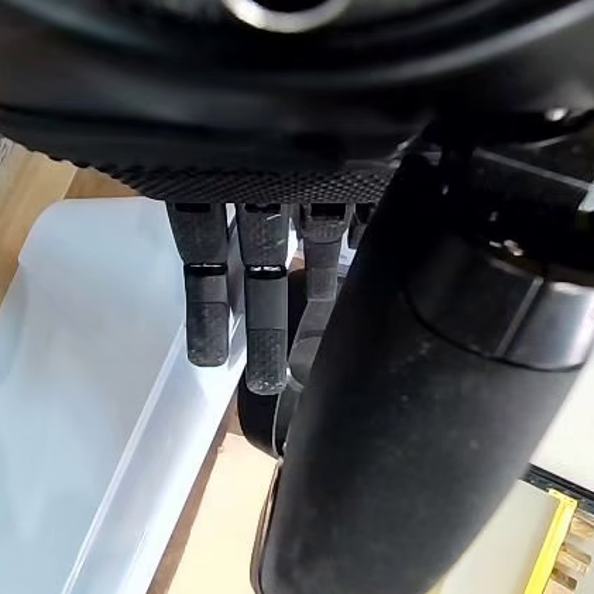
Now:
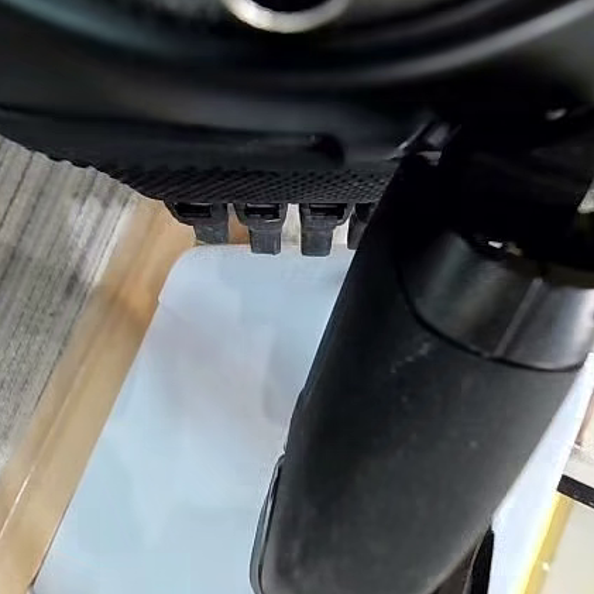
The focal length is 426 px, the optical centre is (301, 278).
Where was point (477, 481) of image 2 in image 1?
on the gripper
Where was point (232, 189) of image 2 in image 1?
on the gripper
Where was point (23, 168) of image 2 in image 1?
out of view
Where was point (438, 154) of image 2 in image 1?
on the gripper
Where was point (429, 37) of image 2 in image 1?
on the gripper
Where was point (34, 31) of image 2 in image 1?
on the gripper
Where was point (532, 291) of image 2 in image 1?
on the gripper
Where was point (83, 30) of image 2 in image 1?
on the gripper
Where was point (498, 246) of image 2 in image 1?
on the gripper
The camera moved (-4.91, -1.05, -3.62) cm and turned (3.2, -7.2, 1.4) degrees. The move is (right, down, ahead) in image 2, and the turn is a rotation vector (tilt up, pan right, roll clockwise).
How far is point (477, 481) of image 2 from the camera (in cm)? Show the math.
In image 1: it moves with the camera, so can't triangulate
Depth by eye ≈ 6.9 cm
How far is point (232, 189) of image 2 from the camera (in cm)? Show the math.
In image 1: it moves with the camera, so can't triangulate
Depth by eye ≈ 9.4 cm
